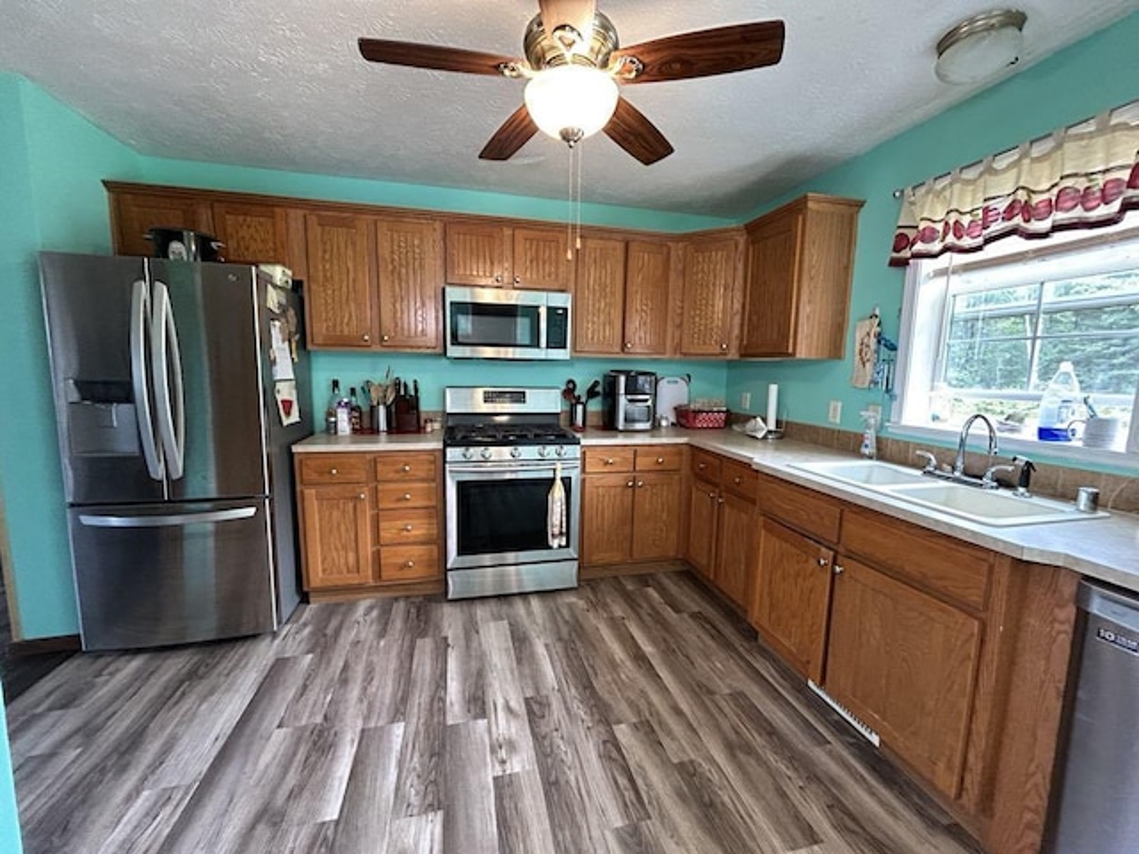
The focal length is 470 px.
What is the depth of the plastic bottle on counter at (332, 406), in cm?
304.6
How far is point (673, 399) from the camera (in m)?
3.582
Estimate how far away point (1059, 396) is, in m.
1.726
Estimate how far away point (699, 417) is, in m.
3.418
